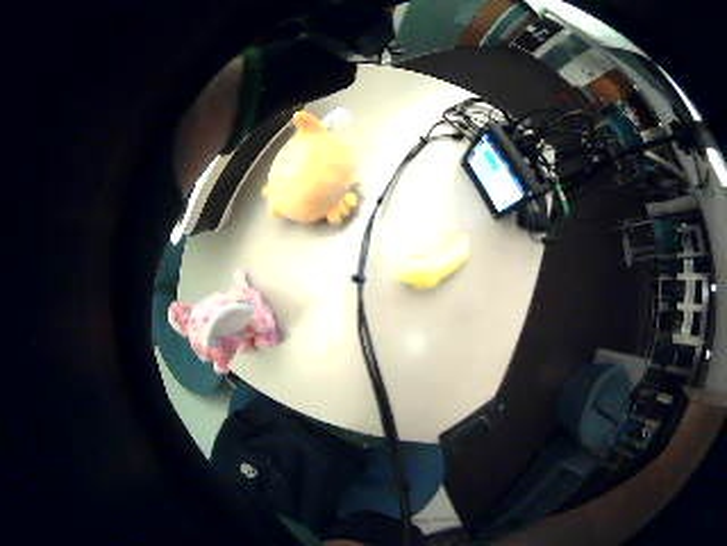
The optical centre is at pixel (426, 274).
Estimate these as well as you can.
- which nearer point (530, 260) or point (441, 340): Point (441, 340).
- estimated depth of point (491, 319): 28.0 cm.
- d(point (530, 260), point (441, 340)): 21.3 cm.
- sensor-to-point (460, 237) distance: 28.2 cm.
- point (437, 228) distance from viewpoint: 27.9 cm.
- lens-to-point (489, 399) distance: 26.9 cm.
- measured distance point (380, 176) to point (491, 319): 29.0 cm.
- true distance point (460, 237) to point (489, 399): 28.4 cm.
